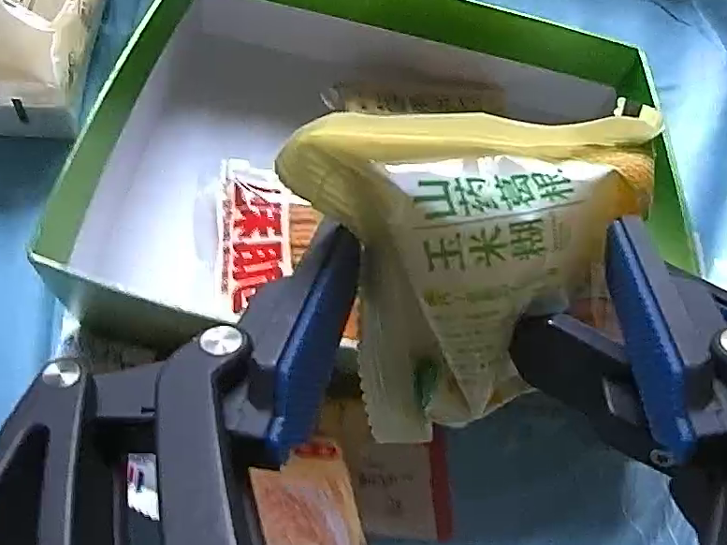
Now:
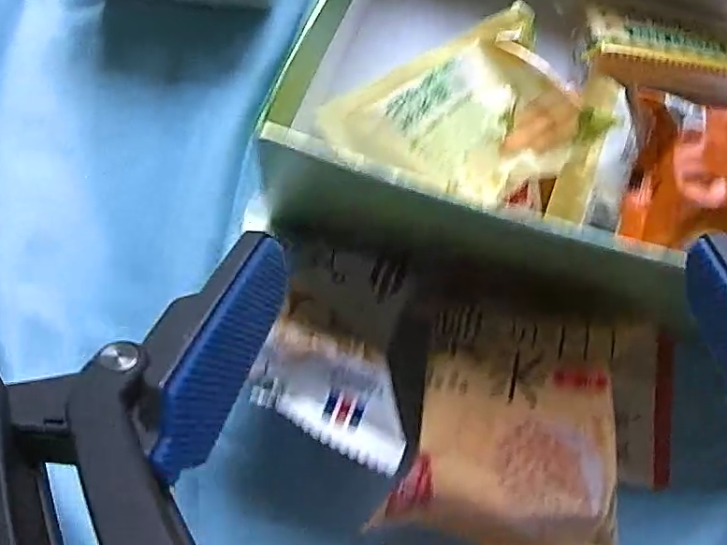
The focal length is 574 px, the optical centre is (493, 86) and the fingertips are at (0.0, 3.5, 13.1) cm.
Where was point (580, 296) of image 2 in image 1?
[312, 377]
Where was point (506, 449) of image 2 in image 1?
[261, 509]
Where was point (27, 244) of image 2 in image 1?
out of view
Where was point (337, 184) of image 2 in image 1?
[106, 294]
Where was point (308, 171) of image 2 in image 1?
[85, 285]
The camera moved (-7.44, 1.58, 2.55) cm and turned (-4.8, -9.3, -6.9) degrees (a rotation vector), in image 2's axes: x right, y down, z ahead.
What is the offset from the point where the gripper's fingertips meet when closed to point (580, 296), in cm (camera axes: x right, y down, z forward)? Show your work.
In image 1: (312, 377)
Lens distortion: too large to triangulate
Depth ≈ 17.7 cm
Right of the camera ≈ 2.9 cm
Down from the camera ≈ 6.8 cm
Offset = (right, down, depth) − fingertips = (2.9, 6.8, 17.7) − (0.0, 3.5, 13.1) = (2.9, 3.3, 4.6) cm
Between the fingers? no
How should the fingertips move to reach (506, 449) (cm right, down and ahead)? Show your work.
In image 1: (261, 509)
Lens distortion: too large to triangulate
Depth ≈ 14.3 cm
Right of the camera ≈ 0.4 cm
Down from the camera ≈ 10.6 cm
Offset = (right, down, depth) − fingertips = (0.4, 10.6, 14.3) − (0.0, 3.5, 13.1) = (0.4, 7.1, 1.2) cm
Between the fingers? no
